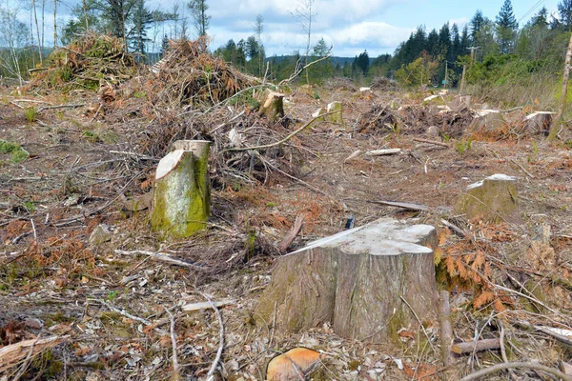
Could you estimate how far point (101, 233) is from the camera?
4.11m

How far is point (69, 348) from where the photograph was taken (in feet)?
7.88

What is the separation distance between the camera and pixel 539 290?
300cm

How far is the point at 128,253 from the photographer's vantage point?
384cm

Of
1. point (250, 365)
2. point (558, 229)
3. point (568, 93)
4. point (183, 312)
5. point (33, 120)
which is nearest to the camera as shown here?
point (250, 365)

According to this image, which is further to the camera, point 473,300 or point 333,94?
point 333,94

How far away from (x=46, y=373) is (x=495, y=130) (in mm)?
9902

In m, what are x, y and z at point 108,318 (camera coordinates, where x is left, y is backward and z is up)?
(1.21, -2.86, -0.87)

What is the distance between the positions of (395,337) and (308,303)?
0.55m

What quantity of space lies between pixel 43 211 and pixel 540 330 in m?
4.92

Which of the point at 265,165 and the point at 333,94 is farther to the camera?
the point at 333,94

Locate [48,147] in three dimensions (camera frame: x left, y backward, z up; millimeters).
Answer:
(4252, -7516, 775)

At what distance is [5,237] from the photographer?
4.18 metres

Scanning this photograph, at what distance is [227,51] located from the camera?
30.2 m

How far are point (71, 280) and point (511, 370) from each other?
3127 mm

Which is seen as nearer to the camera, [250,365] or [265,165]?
[250,365]

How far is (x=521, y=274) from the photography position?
320cm

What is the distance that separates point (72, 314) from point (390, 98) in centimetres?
1514

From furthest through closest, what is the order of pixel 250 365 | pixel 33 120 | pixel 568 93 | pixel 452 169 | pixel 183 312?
pixel 568 93, pixel 33 120, pixel 452 169, pixel 183 312, pixel 250 365

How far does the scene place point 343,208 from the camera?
533 centimetres

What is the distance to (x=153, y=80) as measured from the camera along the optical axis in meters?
9.78

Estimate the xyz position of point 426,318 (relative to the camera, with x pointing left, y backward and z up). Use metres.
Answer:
(-0.83, -2.49, -0.76)

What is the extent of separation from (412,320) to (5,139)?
8.05 m
